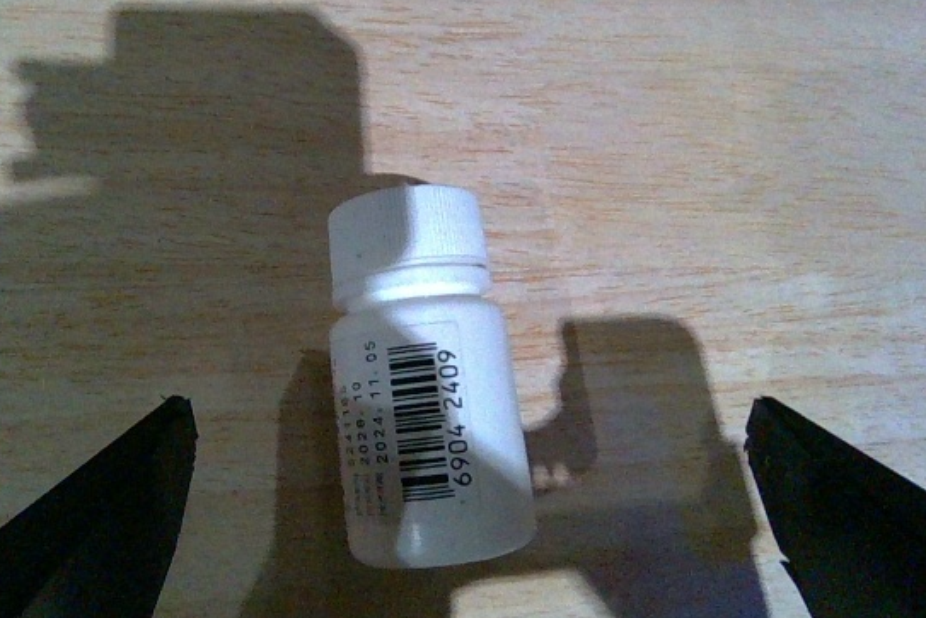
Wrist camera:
[INFO] the medicine bottle length estimate (millimetres): 54
[INFO] the medicine bottle grip opening (millimetres): 27
